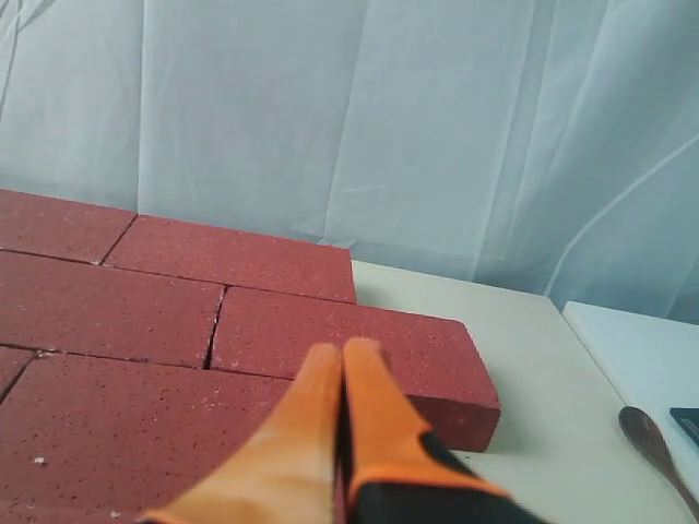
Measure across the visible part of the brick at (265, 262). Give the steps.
Physical span ≈ 23.2 cm
Endpoints: (122, 239), (351, 276)
Span in the image = √((351 − 122)² + (276 − 239)²) = 232 px
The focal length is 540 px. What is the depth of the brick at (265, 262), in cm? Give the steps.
Depth = focal length × physical span / span in the image = 540 × 23.2 / 232 = 54.0 cm
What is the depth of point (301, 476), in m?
0.068
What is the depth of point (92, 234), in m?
0.527
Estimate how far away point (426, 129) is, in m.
0.679
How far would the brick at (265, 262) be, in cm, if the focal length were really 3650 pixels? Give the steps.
Depth = focal length × physical span / span in the image = 3650 × 23.2 / 232 = 365.0 cm
